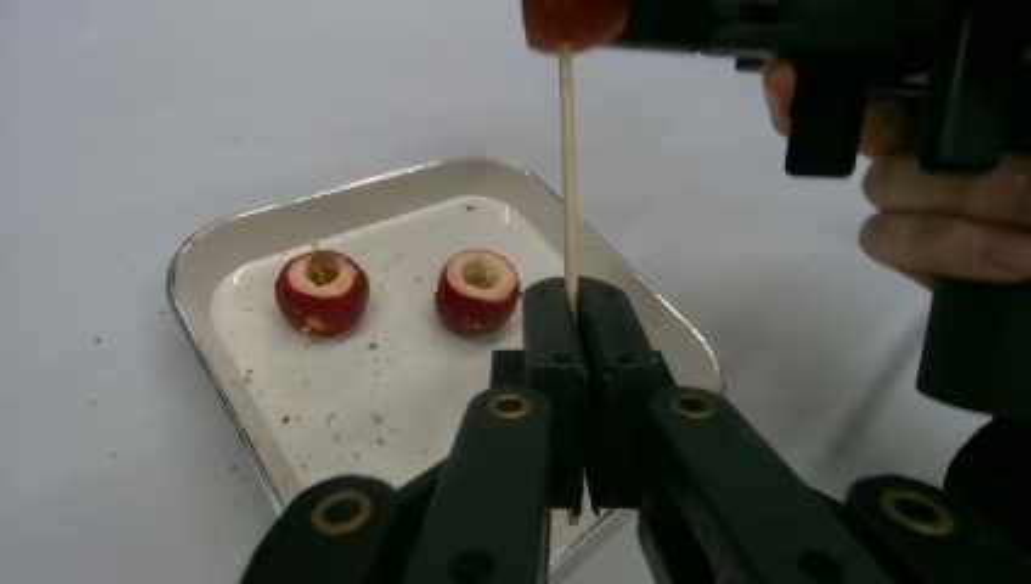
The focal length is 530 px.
Input: Relative to the white tray at (x=346, y=405), is the camera's pointing error a rightward one?
Output: yes
Input: In a list sorted by increasing x-coordinate, would an object exactly at the image centre come before or after the white tray at (x=346, y=405)?
Output: after
Input: Would the red cored fruit at (x=324, y=283) get closer to the centre if the camera's view shifted right?
Output: no
